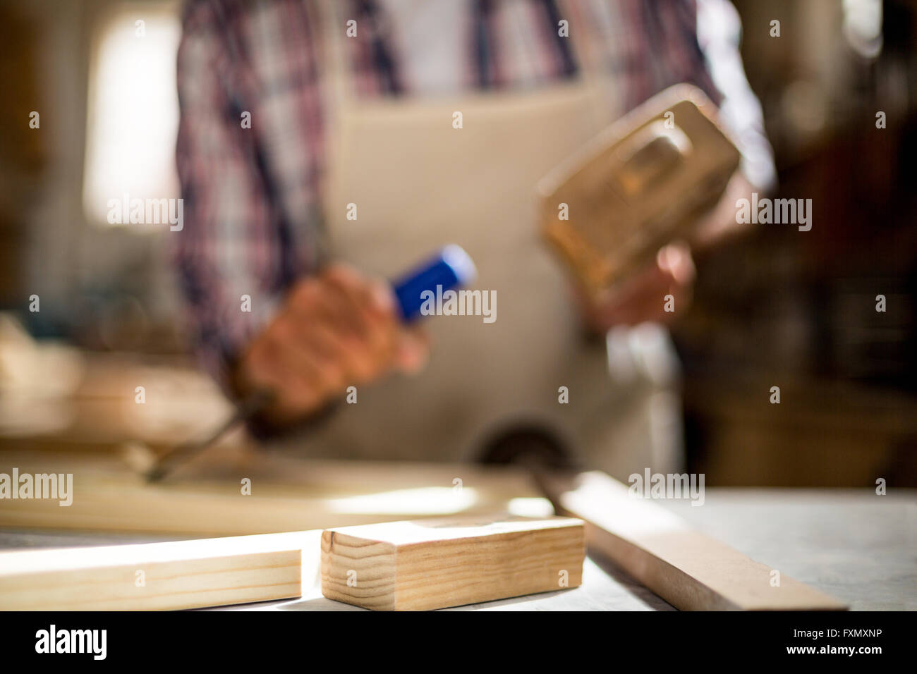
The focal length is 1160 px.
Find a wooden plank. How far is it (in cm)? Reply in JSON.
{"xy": [677, 551], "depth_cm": 72.9}
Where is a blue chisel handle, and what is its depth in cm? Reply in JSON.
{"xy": [432, 278], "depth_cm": 91.0}
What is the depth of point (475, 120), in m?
1.213
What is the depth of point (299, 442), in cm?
122.8
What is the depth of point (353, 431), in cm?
122.5
